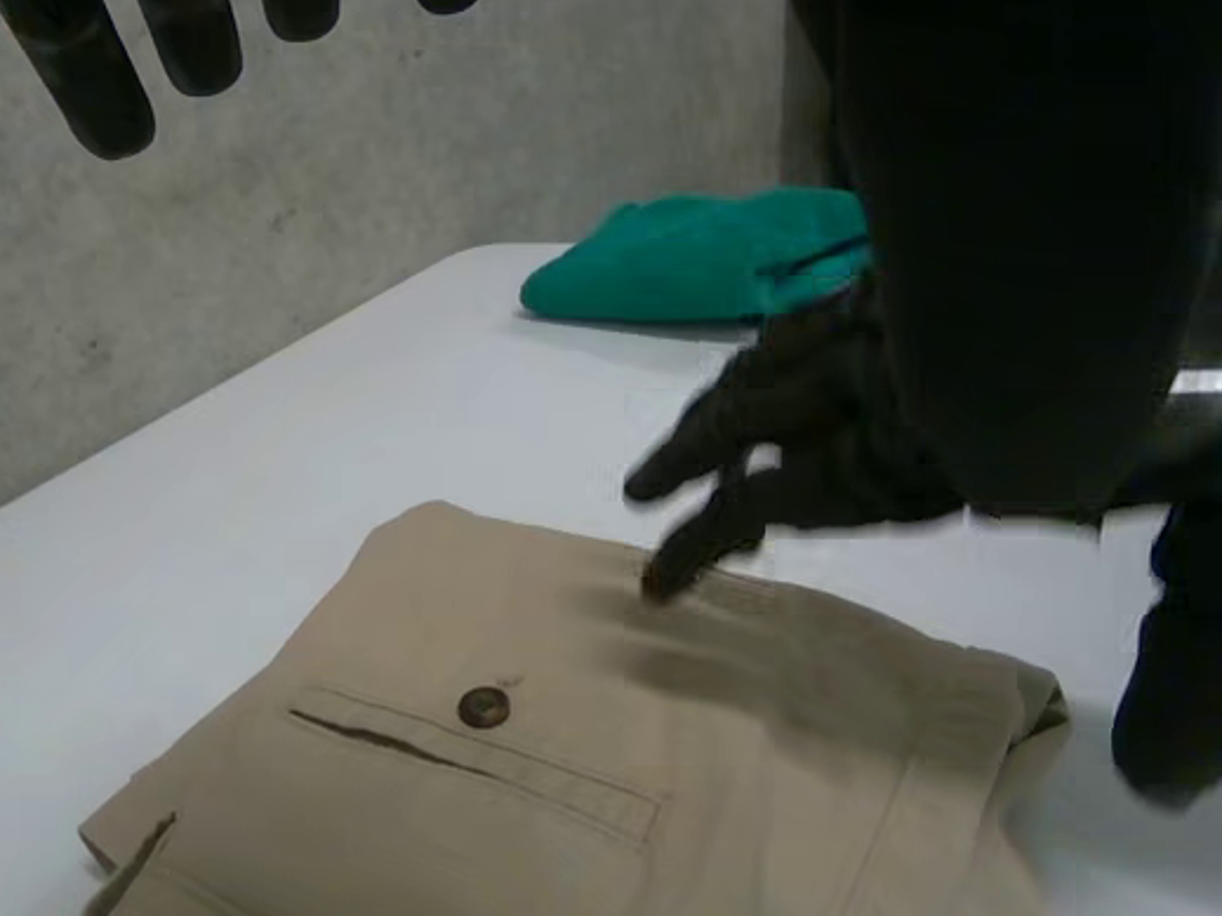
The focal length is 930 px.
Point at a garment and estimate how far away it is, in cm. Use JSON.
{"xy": [486, 733], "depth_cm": 31.8}
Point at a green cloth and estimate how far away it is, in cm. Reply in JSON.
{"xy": [686, 257], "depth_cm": 62.1}
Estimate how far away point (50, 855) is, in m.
0.335
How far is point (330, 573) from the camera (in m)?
0.468
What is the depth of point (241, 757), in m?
0.325
